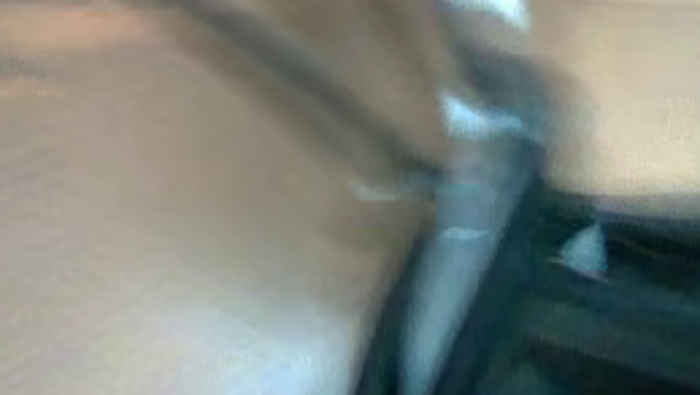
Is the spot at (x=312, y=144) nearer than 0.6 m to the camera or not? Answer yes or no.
yes
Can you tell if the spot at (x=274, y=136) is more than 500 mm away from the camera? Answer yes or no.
no
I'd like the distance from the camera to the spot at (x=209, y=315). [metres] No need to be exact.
0.35
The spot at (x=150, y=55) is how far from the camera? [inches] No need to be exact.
12
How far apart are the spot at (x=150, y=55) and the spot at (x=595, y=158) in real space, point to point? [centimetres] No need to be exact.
63
